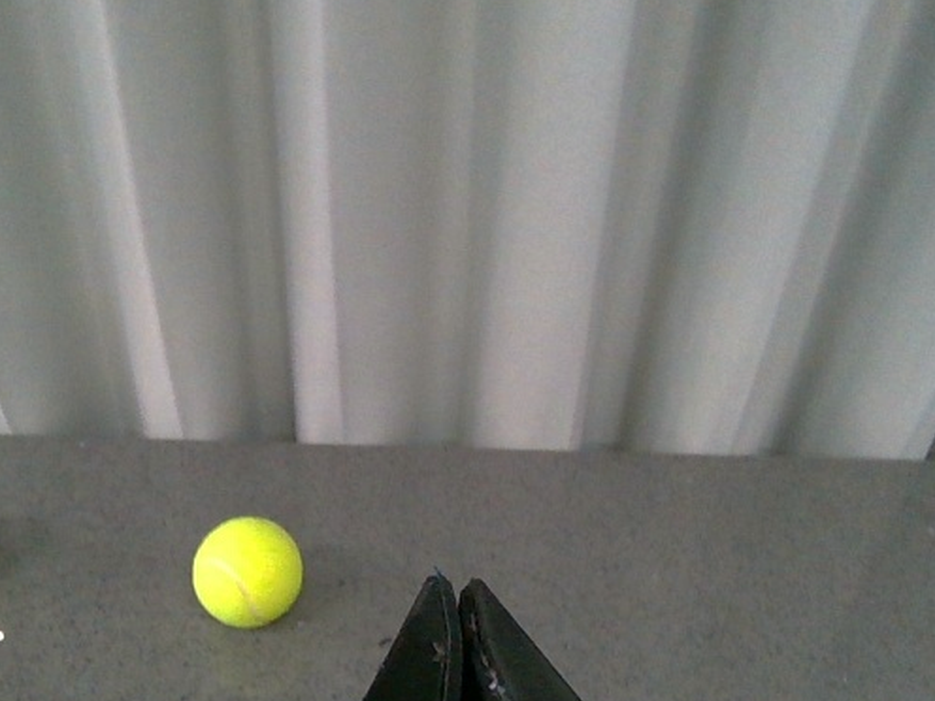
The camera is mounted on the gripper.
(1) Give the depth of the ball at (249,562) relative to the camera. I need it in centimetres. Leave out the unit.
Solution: 44.7
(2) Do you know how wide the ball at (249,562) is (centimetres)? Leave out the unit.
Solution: 6.6
